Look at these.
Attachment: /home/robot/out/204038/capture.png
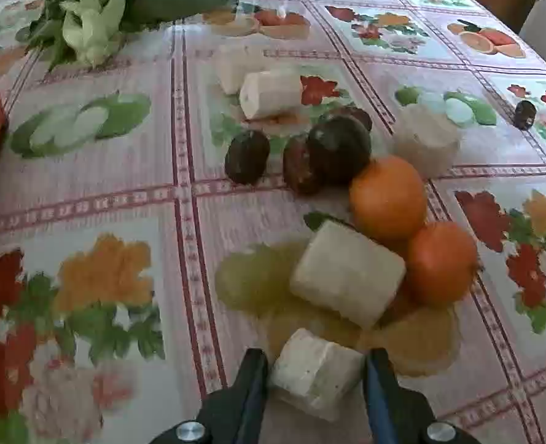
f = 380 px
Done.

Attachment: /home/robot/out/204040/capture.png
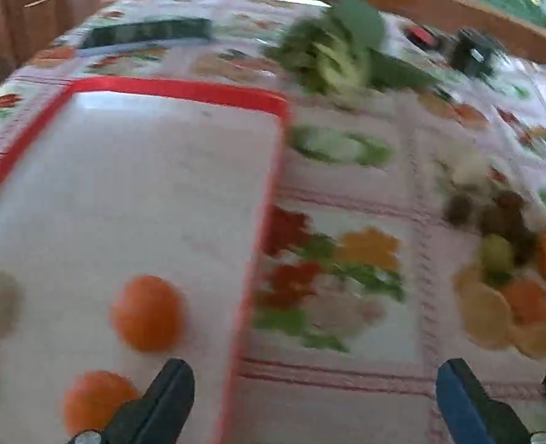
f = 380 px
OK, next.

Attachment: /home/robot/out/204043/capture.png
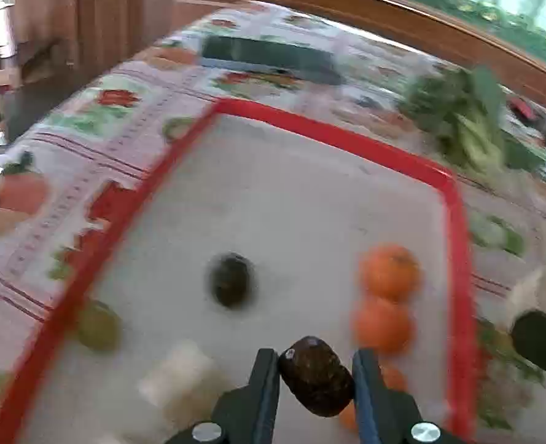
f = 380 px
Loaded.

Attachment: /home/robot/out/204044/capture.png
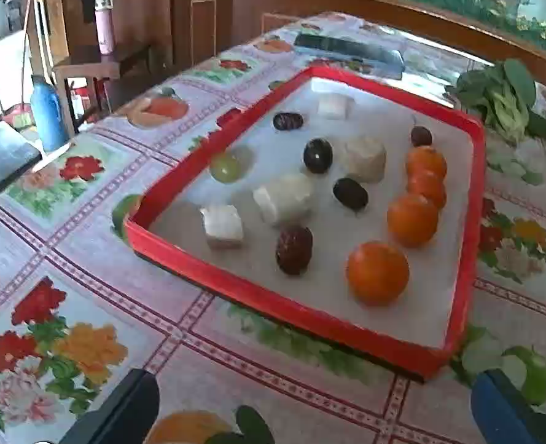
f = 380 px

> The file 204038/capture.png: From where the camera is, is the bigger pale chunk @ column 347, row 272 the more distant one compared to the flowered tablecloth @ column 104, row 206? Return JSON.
{"value": false}
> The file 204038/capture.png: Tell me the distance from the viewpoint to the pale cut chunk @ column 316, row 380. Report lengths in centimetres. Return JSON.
{"value_cm": 10.0}
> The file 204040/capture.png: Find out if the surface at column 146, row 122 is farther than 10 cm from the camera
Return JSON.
{"value": true}
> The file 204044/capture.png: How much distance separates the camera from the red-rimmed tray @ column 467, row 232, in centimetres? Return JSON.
{"value_cm": 23.9}
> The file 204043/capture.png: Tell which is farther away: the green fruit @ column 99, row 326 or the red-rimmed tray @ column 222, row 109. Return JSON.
{"value": "red-rimmed tray"}
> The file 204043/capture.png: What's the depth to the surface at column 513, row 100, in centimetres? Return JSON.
{"value_cm": 47.7}
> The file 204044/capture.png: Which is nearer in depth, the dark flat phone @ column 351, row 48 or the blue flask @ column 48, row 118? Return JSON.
{"value": "dark flat phone"}
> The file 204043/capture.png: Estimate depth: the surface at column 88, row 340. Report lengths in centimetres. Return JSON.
{"value_cm": 16.0}
